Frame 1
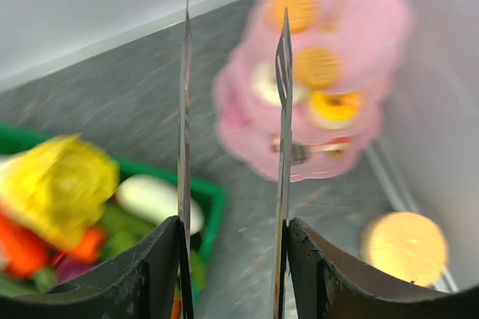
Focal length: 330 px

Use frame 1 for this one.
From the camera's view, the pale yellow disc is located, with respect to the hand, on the right.
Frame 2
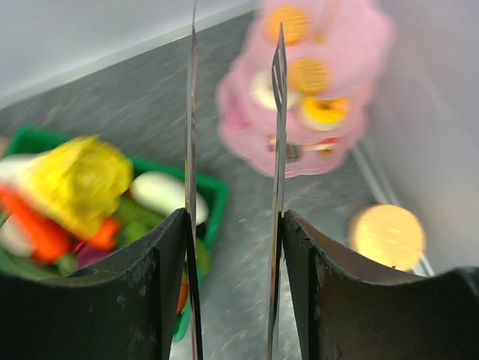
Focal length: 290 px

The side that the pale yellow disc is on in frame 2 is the right.
